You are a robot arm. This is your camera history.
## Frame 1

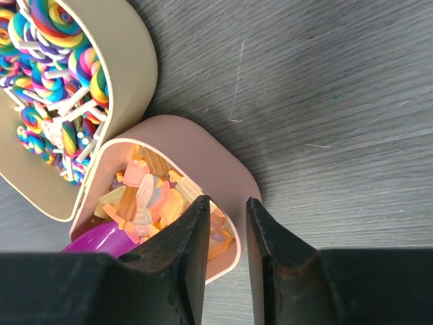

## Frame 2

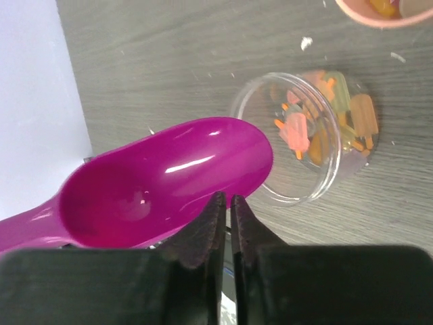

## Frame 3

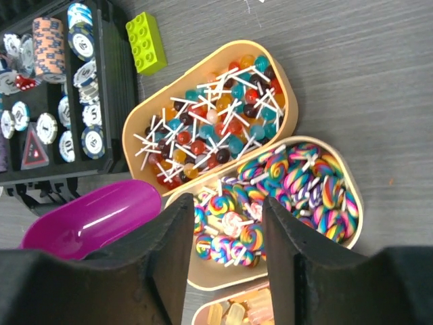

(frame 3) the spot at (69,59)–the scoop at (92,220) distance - 20.6 cm.
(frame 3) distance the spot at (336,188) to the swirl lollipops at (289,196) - 4.1 cm.
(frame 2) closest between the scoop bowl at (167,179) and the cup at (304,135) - The scoop bowl.
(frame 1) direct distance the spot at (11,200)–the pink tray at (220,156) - 37.1 cm.
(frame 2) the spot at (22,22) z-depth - 64.0 cm.
